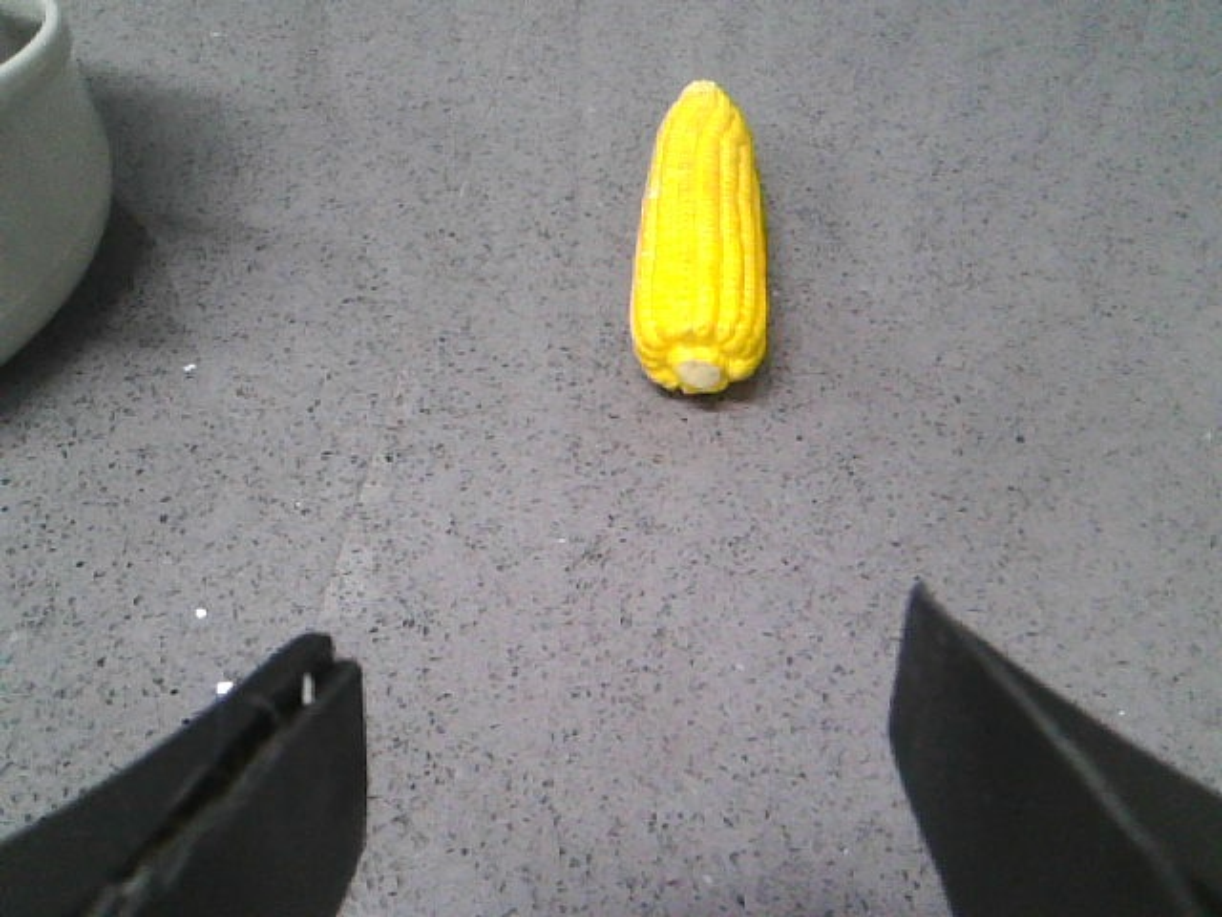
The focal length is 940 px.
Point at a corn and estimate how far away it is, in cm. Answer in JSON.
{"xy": [701, 272], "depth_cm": 34.4}
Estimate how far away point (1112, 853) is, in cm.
6.9
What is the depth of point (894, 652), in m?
0.302
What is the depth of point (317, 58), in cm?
49.6
